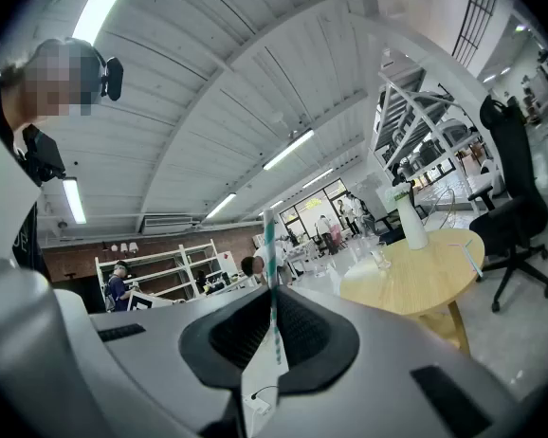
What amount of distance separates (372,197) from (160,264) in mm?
7304

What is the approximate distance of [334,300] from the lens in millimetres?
80

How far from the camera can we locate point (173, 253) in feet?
11.165

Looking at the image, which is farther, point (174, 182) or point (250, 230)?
point (250, 230)

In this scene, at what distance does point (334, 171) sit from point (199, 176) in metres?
4.201

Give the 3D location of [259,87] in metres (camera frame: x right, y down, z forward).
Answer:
(-0.201, -1.785, 1.532)

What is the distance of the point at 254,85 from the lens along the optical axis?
58.24 inches

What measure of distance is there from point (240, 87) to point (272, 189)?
11.605 feet

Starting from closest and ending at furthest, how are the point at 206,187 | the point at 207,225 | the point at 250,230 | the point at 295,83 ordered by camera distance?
the point at 295,83
the point at 206,187
the point at 207,225
the point at 250,230

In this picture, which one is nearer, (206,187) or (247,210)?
(206,187)

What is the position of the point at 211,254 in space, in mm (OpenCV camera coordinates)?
(-2004, 1155, 4365)

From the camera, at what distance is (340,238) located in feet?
14.894

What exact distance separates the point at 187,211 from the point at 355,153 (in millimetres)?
5785

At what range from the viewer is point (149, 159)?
1762mm

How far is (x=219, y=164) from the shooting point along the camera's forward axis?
272.6 cm

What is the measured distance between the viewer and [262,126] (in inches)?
88.51

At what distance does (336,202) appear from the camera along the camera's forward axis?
4547mm

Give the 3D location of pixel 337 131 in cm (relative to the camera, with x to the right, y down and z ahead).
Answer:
(164.9, -225.4, 316.4)

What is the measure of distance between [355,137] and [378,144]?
6.657 feet

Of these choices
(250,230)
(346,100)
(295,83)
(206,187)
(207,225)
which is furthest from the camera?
(250,230)

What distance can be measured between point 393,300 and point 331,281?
270.2 cm

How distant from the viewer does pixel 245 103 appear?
170.3 centimetres

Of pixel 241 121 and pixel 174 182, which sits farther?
pixel 174 182
